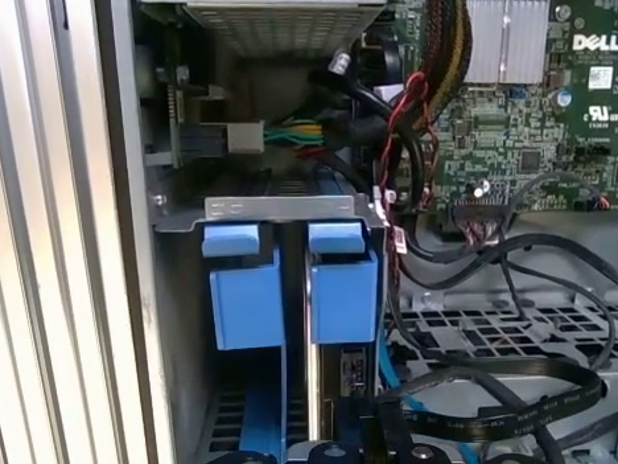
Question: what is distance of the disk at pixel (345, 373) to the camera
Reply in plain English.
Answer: Roughly 6.8 inches.

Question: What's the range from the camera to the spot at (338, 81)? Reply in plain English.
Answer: Roughly 8.5 inches from the viewpoint.

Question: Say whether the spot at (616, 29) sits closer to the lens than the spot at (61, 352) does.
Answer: yep

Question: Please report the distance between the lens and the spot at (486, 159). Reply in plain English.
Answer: Looks like 11.5 inches.

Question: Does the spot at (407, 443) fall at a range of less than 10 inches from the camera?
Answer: yep

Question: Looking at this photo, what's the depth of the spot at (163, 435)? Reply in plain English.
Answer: Roughly 6.4 inches.

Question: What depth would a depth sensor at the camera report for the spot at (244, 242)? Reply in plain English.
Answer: Approximately 6.0 inches.

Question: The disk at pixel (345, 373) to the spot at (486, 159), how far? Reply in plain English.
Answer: About 6.8 inches.

